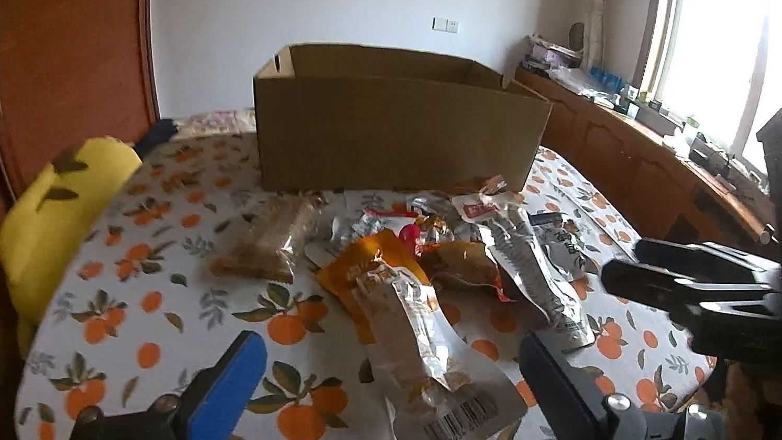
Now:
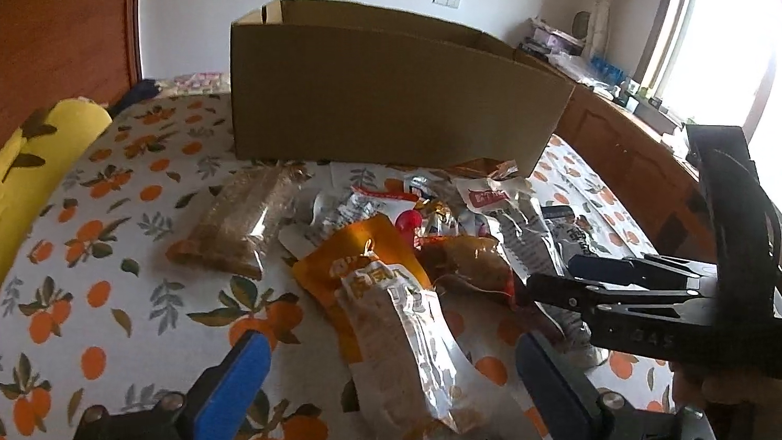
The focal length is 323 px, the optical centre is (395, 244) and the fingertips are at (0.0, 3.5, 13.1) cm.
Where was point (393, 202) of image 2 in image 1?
[397, 219]
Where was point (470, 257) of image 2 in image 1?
[460, 258]
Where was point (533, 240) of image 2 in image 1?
[519, 242]
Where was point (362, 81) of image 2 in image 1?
[366, 121]
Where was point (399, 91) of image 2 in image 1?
[397, 126]
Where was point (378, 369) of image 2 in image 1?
[387, 346]
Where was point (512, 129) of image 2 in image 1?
[500, 149]
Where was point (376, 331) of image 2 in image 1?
[385, 317]
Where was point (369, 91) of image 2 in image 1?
[372, 129]
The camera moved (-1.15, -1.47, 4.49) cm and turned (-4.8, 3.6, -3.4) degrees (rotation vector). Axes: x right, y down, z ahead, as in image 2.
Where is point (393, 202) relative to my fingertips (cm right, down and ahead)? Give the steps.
Match in image 1: (397, 219)
Lens distortion: small
Corrected for the turn = (397, 219) rotated by (4.8, -3.6, 3.4) degrees = (379, 191)
Shift in x = 379 - 393 = -14 px
Pixels from centre = 379 - 395 = -16 px
Depth = (focal length * move right - pixels from centre * move ahead) / shift = (323 * (-1.15) - (-16) * 4.49) / (-14) = (-371.45 - (-71.84)) / (-14) = -299.61 / (-14) = 21.4 cm
Right of the camera = (x - centre x) * depth / focal length = (393 - 395) * 21.4 / 323 = -0.1 cm
Down from the camera = (y - centre y) * depth / focal length = (202 - 244) * 21.4 / 323 = -2.8 cm
From the fingertips = (right, down, depth) - fingertips = (-0.1, -2.8, 21.4) - (0.0, 3.5, 13.1) = (-0.1, -6.3, 8.3) cm
Is that point where the fingertips would close? no
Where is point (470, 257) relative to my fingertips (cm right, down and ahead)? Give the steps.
Match in image 1: (460, 258)
Lens distortion: small
Corrected for the turn = (460, 258) rotated by (4.8, -3.6, 3.4) degrees = (439, 234)
Shift in x = 439 - 470 = -31 px
Pixels from centre = 439 - 395 = 44 px
Depth = (focal length * move right - pixels from centre * move ahead) / shift = (323 * (-1.15) - 44 * 4.49) / (-31) = (-371.45 - 197.56) / (-31) = -569.01 / (-31) = 18.4 cm
Right of the camera = (x - centre x) * depth / focal length = (470 - 395) * 18.4 / 323 = 4.3 cm
Down from the camera = (y - centre y) * depth / focal length = (257 - 244) * 18.4 / 323 = 0.7 cm
From the fingertips = (right, down, depth) - fingertips = (4.3, 0.7, 18.4) - (0.0, 3.5, 13.1) = (4.3, -2.8, 5.3) cm
Is that point where the fingertips would close? no
